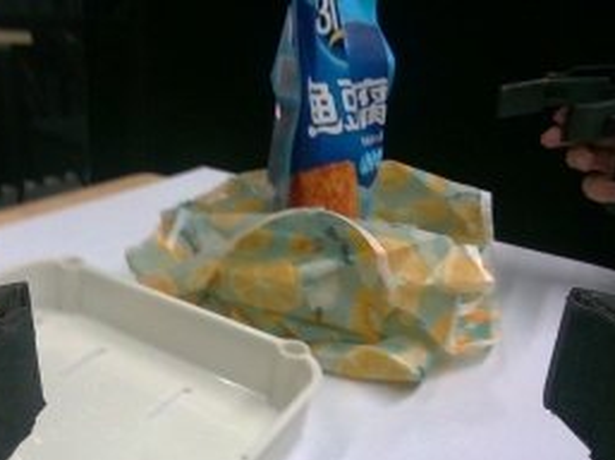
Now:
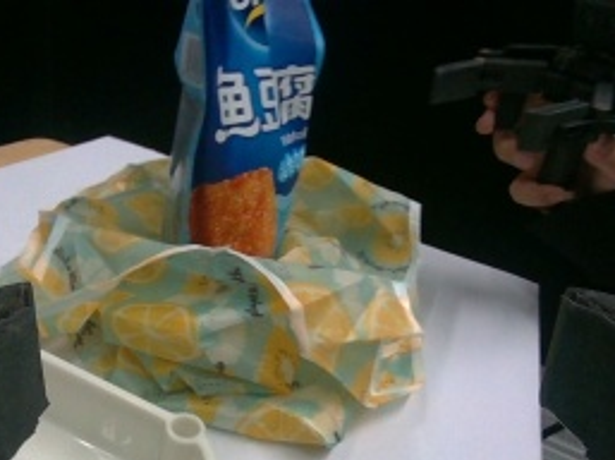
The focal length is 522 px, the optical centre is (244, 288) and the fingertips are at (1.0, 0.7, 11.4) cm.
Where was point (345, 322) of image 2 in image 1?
[424, 269]
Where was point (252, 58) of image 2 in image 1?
[335, 71]
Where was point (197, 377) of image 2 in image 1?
[299, 325]
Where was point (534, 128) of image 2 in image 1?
[584, 119]
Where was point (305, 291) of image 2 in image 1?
[388, 241]
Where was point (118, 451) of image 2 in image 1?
[236, 378]
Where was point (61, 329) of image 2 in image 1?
[189, 286]
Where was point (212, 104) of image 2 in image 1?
[305, 105]
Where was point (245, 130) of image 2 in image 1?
[331, 129]
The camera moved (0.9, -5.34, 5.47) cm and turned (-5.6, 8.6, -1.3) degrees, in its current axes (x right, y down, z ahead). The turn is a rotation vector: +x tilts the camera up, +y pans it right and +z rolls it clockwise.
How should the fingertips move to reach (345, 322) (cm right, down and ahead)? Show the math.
In image 1: (424, 269)
Lens distortion: small
Corrected for the turn = (424, 269) rotated by (5.6, -8.6, 1.3) degrees = (342, 222)
Shift in y = 222 − 322 = -100 px
Pixels from centre = 222 − 288 = -66 px
Depth = (focal length × move down − pixels from centre × move ahead) / shift = (522 × (-5.34) − (-66) × 5.47) / (-100) = (-2787.48 − (-361.02)) / (-100) = -2426.46 / (-100) = 24.3 cm
Right of the camera = (x − centre x) × depth / focal length = (345 − 244) × 24.3 / 522 = 4.7 cm
Down from the camera = (y − centre y) × depth / focal length = (322 − 288) × 24.3 / 522 = 1.6 cm
From the fingertips = (right, down, depth) − fingertips = (4.7, 1.6, 24.3) − (1.0, 0.7, 11.4) = (3.7, 0.9, 12.9) cm
Between the fingers? no
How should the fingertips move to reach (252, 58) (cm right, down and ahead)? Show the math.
In image 1: (335, 71)
Lens distortion: small
Corrected for the turn = (335, 71) rotated by (5.6, -8.6, 1.3) degrees = (264, 14)
Shift in y = 14 − 58 = -44 px
Pixels from centre = 14 − 288 = -274 px
Depth = (focal length × move down − pixels from centre × move ahead) / shift = (522 × (-5.34) − (-274) × 5.47) / (-44) = (-2787.48 − (-1498.78)) / (-44) = -1288.7 / (-44) = 29.3 cm
Right of the camera = (x − centre x) × depth / focal length = (252 − 244) × 29.3 / 522 = 0.4 cm
Down from the camera = (y − centre y) × depth / focal length = (58 − 288) × 29.3 / 522 = -12.9 cm
From the fingertips = (right, down, depth) − fingertips = (0.4, -12.9, 29.3) − (1.0, 0.7, 11.4) = (-0.6, -13.6, 17.9) cm
Between the fingers? no
